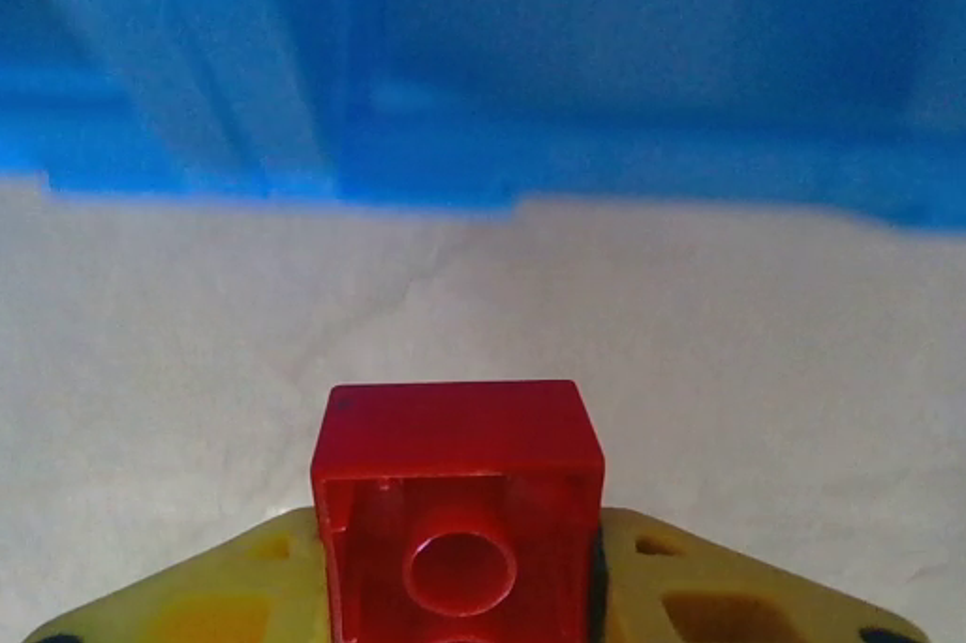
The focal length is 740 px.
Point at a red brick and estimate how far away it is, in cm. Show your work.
Location: (459, 480)
Edges: (327, 553), (592, 553)
Size in the image = 592 − 327 = 265 px
Real size ≈ 2.9 cm
Depth = focal length × real size / size in the image = 740 × 2.9 / 265 = 8.1 cm
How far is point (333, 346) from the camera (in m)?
0.193
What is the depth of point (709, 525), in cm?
20.5
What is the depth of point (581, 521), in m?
0.082
